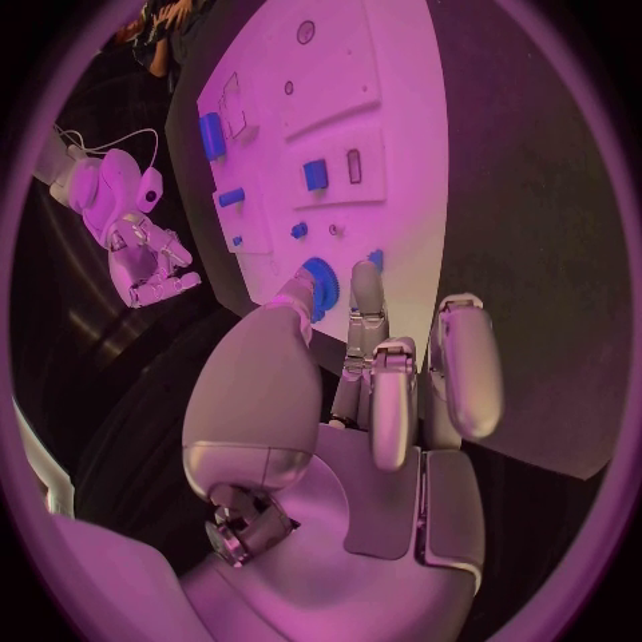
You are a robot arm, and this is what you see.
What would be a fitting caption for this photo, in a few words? Robot hand at a task board
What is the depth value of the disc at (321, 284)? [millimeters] 219 mm
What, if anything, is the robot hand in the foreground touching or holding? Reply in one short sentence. It appears to be touching a round blue piece with its thumb.
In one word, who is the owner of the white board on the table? Unknown
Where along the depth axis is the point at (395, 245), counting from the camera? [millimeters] 155 mm
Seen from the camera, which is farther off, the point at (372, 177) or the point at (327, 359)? The point at (327, 359)
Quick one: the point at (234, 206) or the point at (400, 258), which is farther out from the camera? The point at (234, 206)
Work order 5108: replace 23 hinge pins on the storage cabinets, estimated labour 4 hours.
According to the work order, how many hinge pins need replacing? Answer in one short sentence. The work order calls for 23 hinge pins to be replaced.
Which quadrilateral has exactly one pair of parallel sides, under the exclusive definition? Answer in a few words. A trapezoid (or trapezium)
